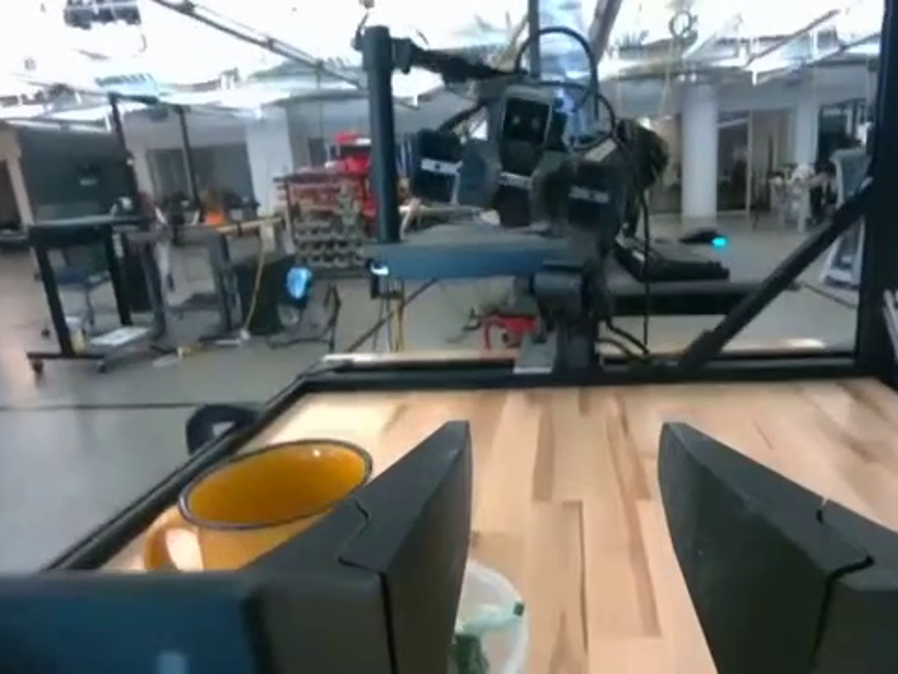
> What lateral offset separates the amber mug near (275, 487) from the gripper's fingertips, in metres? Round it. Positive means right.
-0.15
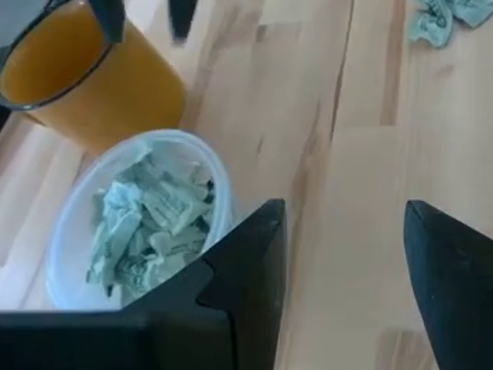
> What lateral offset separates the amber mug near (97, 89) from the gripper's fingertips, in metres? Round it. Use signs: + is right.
-0.15
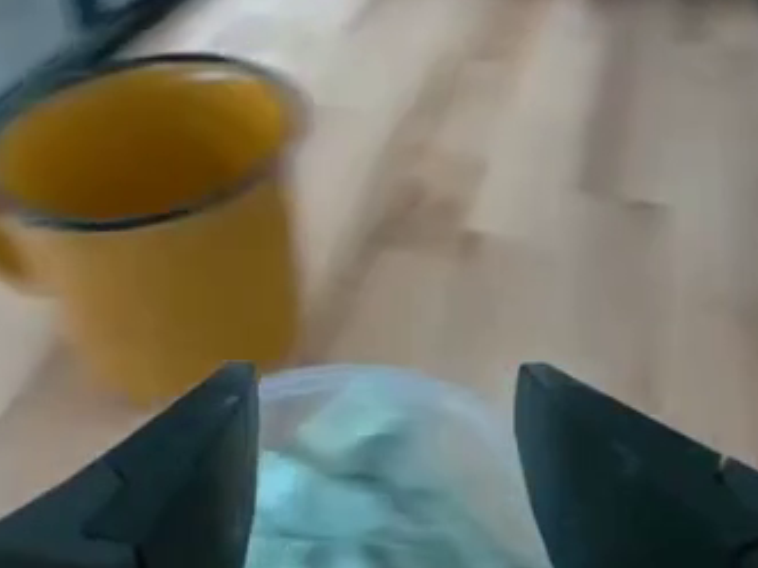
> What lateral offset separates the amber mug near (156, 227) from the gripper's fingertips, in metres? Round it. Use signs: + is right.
-0.06
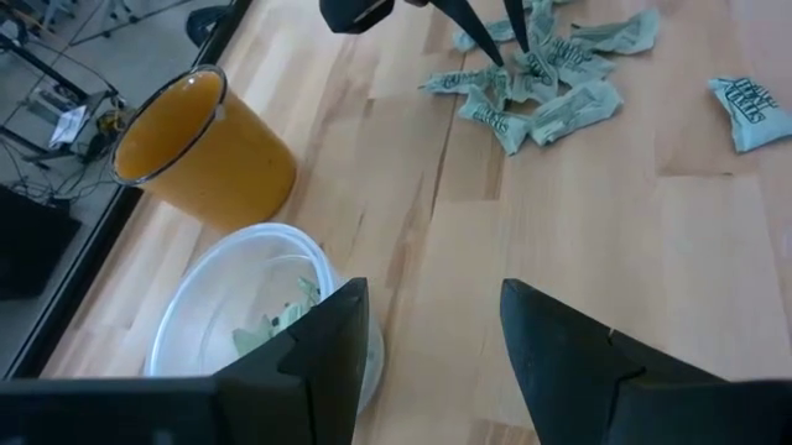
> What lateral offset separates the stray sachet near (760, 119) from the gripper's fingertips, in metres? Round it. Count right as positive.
+0.17
